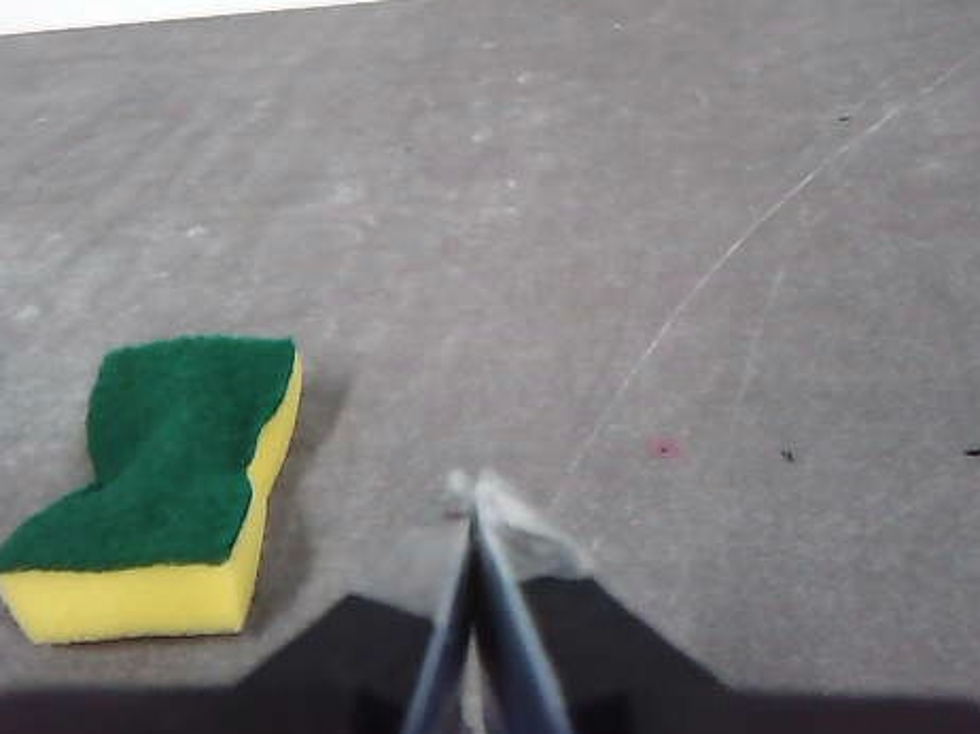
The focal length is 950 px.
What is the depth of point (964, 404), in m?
0.308
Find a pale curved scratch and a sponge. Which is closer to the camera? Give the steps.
Pale curved scratch: at (894, 111), depth ≈ 48.8 cm
Sponge: at (149, 550), depth ≈ 25.5 cm
Compare the depths: 25.5 < 48.8
Answer: sponge
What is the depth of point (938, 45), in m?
0.552
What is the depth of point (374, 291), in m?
0.412
